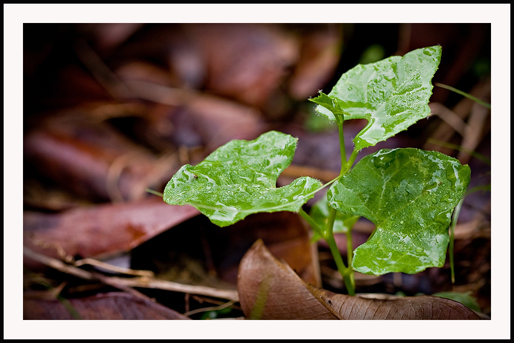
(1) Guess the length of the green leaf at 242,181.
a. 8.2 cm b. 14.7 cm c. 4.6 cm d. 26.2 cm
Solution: c
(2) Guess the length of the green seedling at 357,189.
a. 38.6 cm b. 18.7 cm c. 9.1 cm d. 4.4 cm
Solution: c
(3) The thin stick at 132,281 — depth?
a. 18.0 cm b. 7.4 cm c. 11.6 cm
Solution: a
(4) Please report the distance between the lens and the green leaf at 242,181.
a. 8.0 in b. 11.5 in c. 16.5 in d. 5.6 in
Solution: d
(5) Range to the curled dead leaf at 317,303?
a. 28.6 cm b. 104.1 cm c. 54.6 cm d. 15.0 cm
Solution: d
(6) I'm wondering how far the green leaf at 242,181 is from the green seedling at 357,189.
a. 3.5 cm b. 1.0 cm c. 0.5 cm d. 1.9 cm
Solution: a
